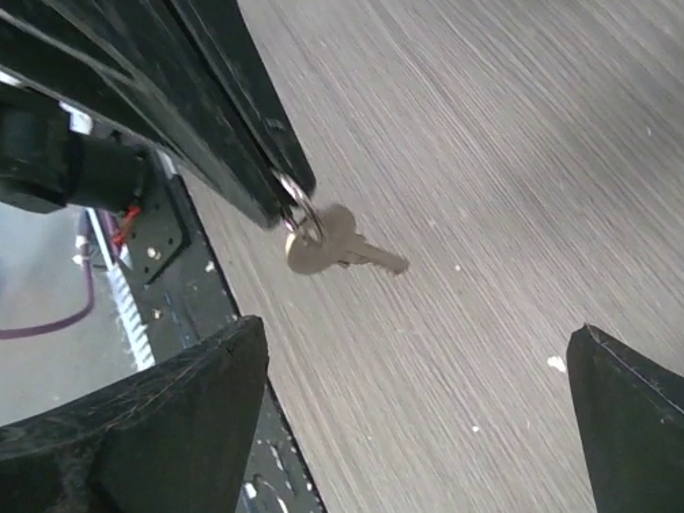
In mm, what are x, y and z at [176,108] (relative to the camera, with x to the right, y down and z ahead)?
(-29, -27, 112)

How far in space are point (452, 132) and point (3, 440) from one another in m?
0.33

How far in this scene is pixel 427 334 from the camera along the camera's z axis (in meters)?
0.36

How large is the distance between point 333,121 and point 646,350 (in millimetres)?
267

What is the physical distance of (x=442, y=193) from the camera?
0.37 metres

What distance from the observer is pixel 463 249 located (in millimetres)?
352

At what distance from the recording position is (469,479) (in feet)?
1.08

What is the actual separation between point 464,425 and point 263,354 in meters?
0.22

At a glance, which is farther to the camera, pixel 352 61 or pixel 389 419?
pixel 352 61

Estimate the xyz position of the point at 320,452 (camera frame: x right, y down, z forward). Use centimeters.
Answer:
(-1.4, 13.4, 40.6)

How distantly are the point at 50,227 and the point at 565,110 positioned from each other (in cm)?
56.5

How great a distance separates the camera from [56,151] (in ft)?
1.60

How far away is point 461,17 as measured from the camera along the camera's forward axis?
373mm

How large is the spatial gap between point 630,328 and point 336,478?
0.22 meters

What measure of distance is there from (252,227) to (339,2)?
184 millimetres

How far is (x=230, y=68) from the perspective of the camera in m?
0.11

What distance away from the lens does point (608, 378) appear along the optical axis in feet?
0.36

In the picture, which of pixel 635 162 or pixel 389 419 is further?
pixel 389 419

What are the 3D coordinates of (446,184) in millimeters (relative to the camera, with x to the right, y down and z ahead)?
(66, -45, 365)

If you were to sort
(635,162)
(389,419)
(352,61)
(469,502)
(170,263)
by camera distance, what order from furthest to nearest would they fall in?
(170,263) > (352,61) > (389,419) > (469,502) > (635,162)

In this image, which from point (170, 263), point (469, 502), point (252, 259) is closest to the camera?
point (469, 502)

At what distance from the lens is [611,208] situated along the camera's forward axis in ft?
0.97

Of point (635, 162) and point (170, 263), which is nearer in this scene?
point (635, 162)
